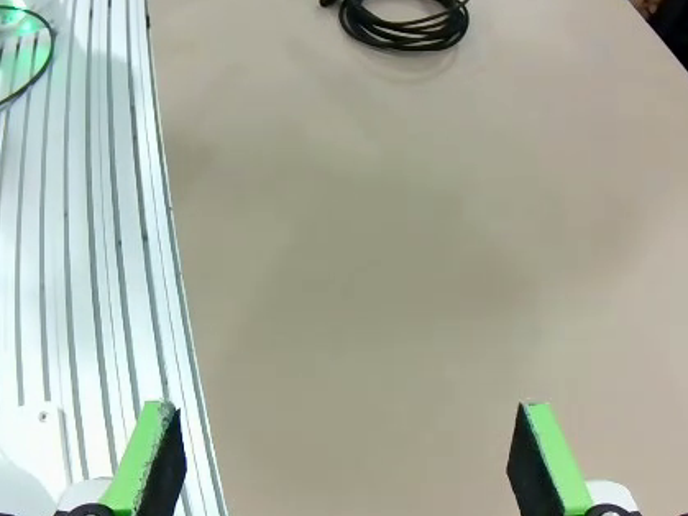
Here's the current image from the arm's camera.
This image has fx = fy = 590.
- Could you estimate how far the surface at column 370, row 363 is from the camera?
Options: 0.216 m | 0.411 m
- 0.411 m
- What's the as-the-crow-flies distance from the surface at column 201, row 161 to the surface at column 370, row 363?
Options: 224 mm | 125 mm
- 224 mm
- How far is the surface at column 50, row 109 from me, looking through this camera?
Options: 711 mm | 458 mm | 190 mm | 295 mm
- 711 mm
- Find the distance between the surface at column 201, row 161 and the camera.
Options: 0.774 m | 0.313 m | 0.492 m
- 0.492 m
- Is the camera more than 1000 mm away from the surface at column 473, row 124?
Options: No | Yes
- No
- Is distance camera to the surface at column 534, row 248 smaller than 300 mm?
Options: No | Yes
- No
